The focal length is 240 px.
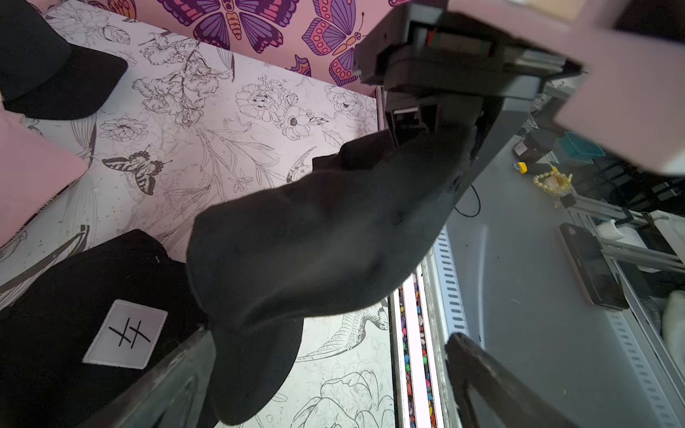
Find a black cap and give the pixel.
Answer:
(315, 251)

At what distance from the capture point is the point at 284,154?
1.490ft

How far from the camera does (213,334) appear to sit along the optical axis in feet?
0.464

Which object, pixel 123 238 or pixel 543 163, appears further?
pixel 543 163

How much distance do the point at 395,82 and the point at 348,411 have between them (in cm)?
33.6

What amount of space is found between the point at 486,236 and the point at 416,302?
0.232 metres

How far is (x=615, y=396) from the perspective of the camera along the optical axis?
15.68 inches

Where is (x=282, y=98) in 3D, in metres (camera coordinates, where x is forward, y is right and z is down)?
(0.528, -0.108, -0.228)

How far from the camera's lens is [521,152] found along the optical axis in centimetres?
64.6

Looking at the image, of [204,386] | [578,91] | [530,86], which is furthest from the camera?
[530,86]

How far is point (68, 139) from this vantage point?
1.158 feet

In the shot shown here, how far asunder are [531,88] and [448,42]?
5.1cm

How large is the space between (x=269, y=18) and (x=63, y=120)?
424 millimetres

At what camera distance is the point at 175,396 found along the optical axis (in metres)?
0.075

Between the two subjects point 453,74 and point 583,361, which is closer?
point 453,74

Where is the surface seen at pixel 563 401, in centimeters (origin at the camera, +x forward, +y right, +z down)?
(36.8, 35.8, 27.6)

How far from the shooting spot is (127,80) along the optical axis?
43.5cm

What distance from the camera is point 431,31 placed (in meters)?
0.100
